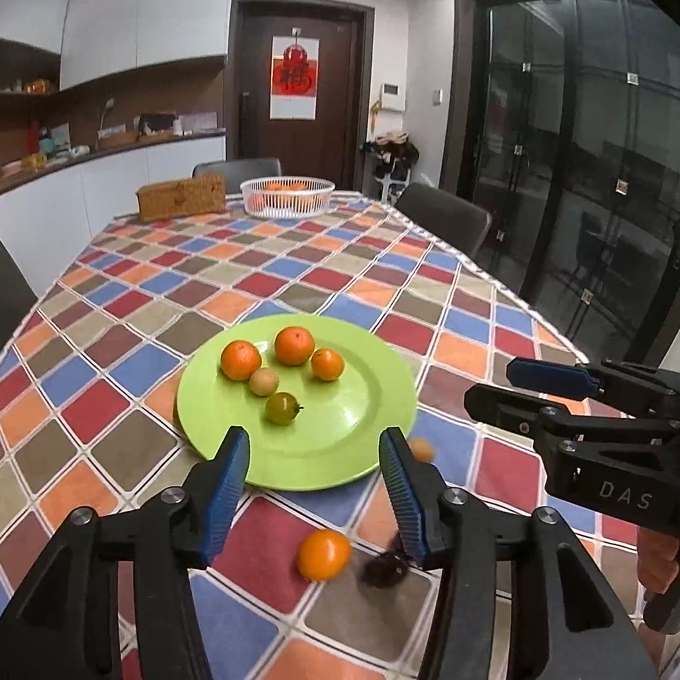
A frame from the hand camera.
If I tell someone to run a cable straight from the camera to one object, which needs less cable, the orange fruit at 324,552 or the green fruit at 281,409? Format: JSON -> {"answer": "the orange fruit"}
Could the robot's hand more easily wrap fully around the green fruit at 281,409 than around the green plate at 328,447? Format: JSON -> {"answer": "yes"}
